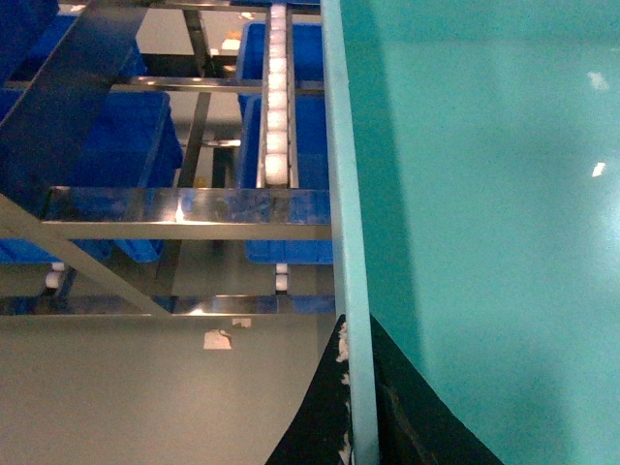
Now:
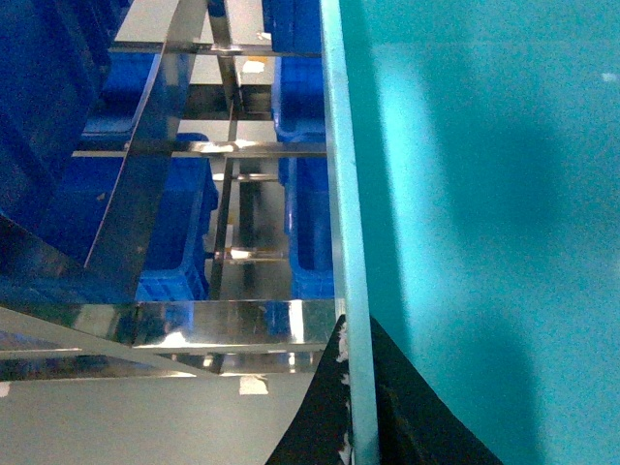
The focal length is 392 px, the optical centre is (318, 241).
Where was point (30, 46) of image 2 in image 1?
out of view
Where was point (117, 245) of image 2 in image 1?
[33, 135]
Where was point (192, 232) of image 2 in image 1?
[146, 176]
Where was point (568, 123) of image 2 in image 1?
out of view
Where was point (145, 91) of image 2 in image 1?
[77, 19]
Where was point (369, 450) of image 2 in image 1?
on the gripper
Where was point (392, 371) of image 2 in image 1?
on the gripper
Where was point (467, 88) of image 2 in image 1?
out of view
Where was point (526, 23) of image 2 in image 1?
out of view
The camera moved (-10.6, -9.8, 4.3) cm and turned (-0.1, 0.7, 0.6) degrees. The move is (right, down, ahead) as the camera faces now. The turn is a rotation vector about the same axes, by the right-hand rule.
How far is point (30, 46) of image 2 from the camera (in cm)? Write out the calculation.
In image 1: out of view, so can't triangulate
Depth ≈ 33.2 cm
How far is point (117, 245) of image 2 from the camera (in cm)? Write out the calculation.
In image 1: (33, 135)
Lens distortion: small
With the camera's turn undone = (33, 135) rotated by (0.1, -0.7, -0.6) degrees = (24, 136)
Disparity in y = 136 - 245 = -109 px
Pixels from centre = 136 - 241 = -105 px
Depth = (focal length * move down - pixels from centre * move ahead) / disparity = (392 * (-9.8) - (-105) * 4.3) / (-109) = (-3841.6 - (-451.5)) / (-109) = -3390.1 / (-109) = 31.1 cm
